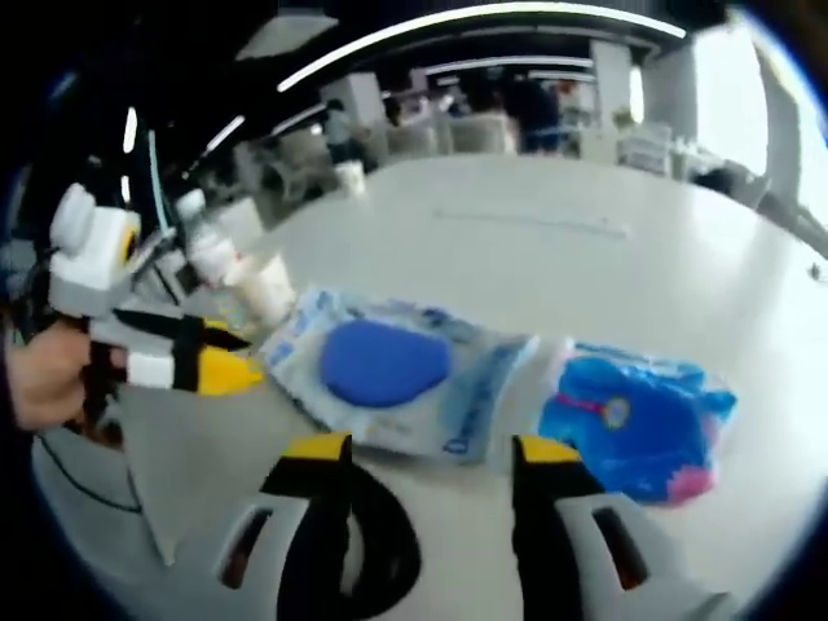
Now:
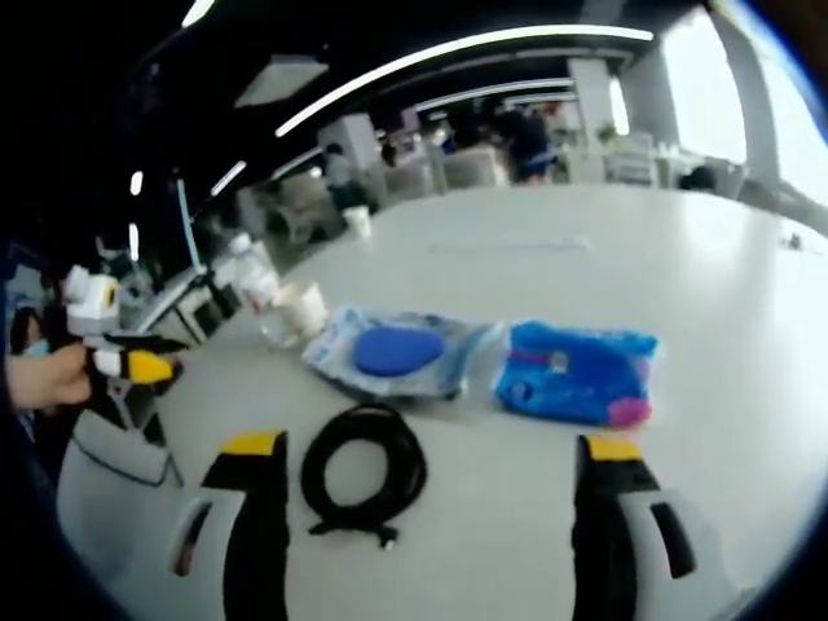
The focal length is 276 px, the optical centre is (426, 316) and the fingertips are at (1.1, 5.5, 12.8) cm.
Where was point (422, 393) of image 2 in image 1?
[422, 453]
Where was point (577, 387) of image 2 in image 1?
[635, 451]
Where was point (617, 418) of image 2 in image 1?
[675, 494]
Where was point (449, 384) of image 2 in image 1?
[465, 441]
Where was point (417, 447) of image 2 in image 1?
[408, 529]
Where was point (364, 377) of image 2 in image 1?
[334, 402]
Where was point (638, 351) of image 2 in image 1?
[710, 406]
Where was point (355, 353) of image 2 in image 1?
[323, 362]
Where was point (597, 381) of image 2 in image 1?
[658, 443]
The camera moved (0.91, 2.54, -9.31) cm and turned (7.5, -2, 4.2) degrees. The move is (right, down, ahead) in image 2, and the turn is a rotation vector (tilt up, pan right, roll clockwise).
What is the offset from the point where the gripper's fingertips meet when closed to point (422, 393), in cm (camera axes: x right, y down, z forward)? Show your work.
Match in image 1: (422, 453)
Lens distortion: small
With the camera's turn undone = (422, 453) rotated by (-7.5, 2, -4.2) degrees = (444, 501)
Parallax in y = 501 - 393 = 108 px
Pixels from centre = 501 - 316 = 185 px
Depth = (focal length * move down - pixels from centre * move ahead) / parallax = (276 * 2.54 - 185 * (-9.31)) / 108 = (701.04 - (-1722.35)) / 108 = 2423.39 / 108 = 22.4 cm
Right of the camera: about -0.3 cm
Down from the camera: about 6.4 cm
From the fingertips = (right, down, depth) - fingertips = (-0.3, 6.4, 22.4) - (1.1, 5.5, 12.8) = (-1.4, 0.9, 9.6) cm
If I closed now, would that point be between the fingertips? no
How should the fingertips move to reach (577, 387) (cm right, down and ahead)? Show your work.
Match in image 1: (635, 451)
Lens distortion: too large to triangulate
Depth by eye: about 18.6 cm
Right of the camera: about 11.7 cm
Down from the camera: about 5.5 cm
From the fingertips = (right, down, depth) - fingertips = (11.7, 5.5, 18.6) - (1.1, 5.5, 12.8) = (10.6, 0.0, 5.8) cm
If I closed now, would that point be between the fingertips? no
